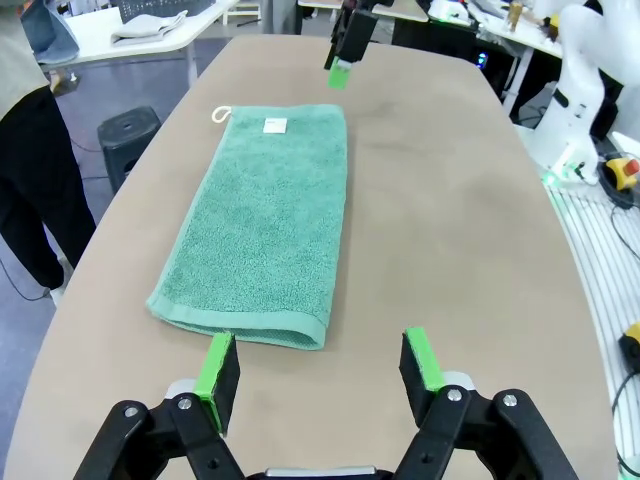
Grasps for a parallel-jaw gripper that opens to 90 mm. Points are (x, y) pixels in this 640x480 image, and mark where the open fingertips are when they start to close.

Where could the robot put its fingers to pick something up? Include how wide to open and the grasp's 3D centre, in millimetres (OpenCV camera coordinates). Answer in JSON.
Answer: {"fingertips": [[312, 131], [349, 113]], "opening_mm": 82, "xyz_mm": [20, -187, 521]}

